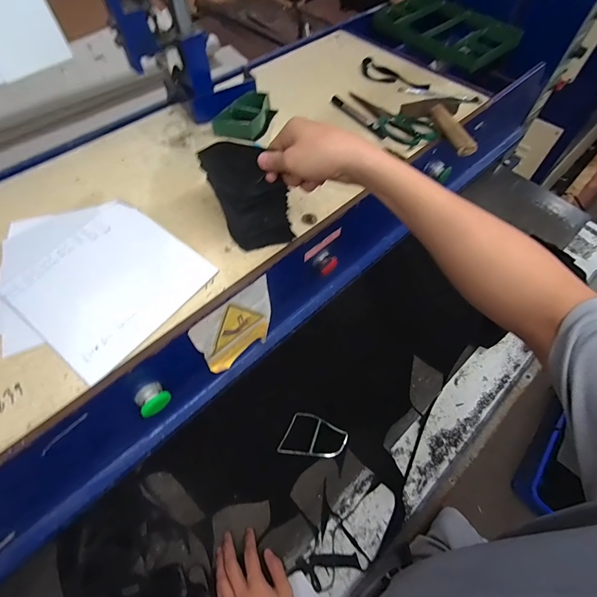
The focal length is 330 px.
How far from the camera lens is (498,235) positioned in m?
0.320

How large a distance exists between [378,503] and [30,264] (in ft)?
2.162

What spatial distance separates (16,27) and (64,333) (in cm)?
40.5

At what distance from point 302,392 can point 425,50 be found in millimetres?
868

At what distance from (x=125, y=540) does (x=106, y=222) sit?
0.497 meters

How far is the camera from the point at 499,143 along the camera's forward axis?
90.6 centimetres

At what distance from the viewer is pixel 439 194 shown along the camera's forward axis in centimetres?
32.3

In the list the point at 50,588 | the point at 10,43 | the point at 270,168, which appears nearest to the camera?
the point at 270,168

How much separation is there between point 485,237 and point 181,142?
0.526 m

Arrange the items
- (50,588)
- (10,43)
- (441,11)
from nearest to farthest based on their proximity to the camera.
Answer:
1. (10,43)
2. (50,588)
3. (441,11)

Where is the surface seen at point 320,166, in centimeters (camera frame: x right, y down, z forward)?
(2.3, -13.7, 34.5)

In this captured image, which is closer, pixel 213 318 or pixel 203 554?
pixel 213 318

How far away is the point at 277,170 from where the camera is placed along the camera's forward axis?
39.2 centimetres

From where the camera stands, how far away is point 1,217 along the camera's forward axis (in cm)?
50.8

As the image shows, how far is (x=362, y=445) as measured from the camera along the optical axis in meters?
0.693

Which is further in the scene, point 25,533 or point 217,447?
point 217,447

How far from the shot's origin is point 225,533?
540mm

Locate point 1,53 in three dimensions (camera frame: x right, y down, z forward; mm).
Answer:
(-390, -322, 436)

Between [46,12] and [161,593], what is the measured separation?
32.76 inches

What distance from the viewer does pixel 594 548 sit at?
235 millimetres

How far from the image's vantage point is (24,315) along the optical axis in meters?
0.407

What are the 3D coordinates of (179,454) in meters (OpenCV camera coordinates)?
(-0.214, 0.280, 0.595)
